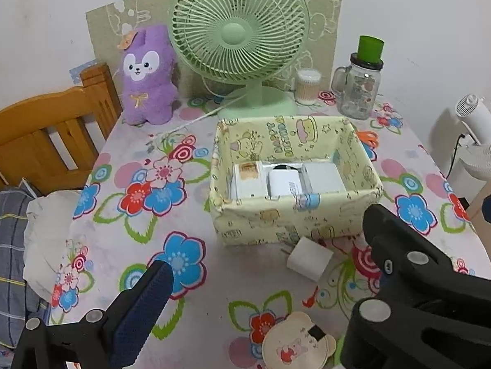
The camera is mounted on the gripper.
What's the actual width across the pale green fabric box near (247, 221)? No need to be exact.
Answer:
8 inches
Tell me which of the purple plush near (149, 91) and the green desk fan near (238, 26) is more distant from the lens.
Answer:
the purple plush
